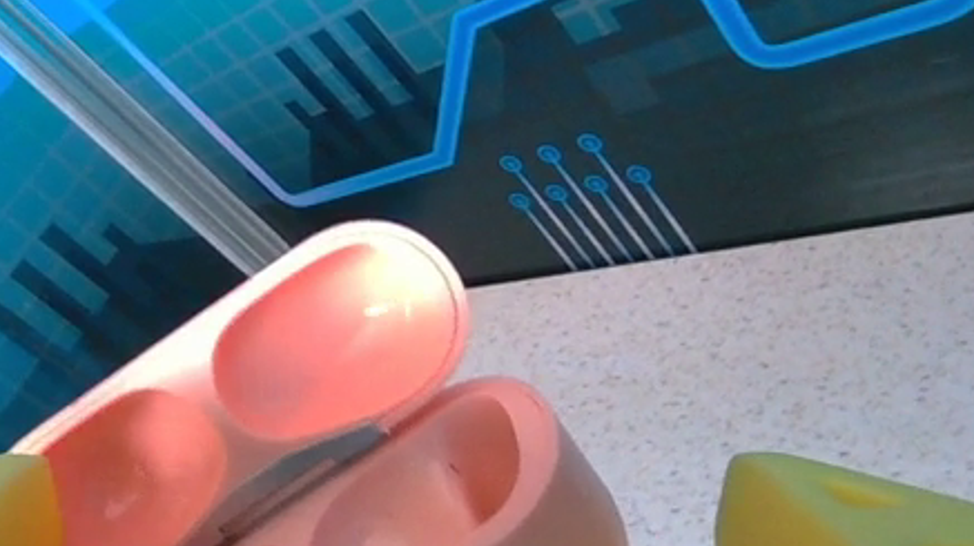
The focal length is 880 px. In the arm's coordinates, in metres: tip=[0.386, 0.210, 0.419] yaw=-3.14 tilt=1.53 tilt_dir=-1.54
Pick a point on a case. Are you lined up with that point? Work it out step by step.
Case: at (547, 542)
Where the gripper would land if lowered straight down: (386, 498)
Error right in the image ≈ 0.016 m
Error up in the image ≈ -0.011 m
Image right, in the arm's axes = (cos(yaw), sin(yaw)) = (cos(-3.14), sin(-3.14)) = (-1.000, -0.002)
Image up, in the arm's axes = (-sin(yaw), cos(yaw)) = (0.002, -1.000)
Move = error right × image right + error up × image up = 0.016 × (-1.000, -0.002) + (-0.011) × (0.002, -1.000) = (-0.016, 0.011) m
New position = tip + move = (0.386, 0.210) + (-0.016, 0.011) = (0.370, 0.221) m
Distance to move = √((-0.016)² + 0.011²) = 0.019 m
Lined up (within 0.02 m)? 0.019 < 0.02, so yes
